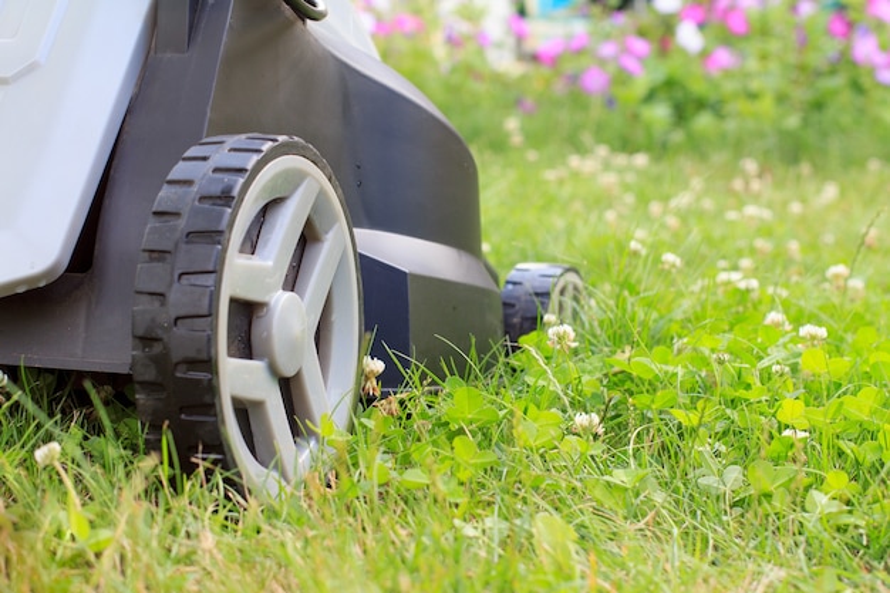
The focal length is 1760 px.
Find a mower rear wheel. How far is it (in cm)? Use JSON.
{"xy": [246, 309], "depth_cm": 91.9}
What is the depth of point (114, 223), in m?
0.95
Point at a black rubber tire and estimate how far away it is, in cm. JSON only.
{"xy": [198, 292], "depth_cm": 85.6}
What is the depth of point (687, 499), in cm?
97.1
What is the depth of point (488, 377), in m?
1.17
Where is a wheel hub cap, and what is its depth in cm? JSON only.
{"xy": [282, 333], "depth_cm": 91.7}
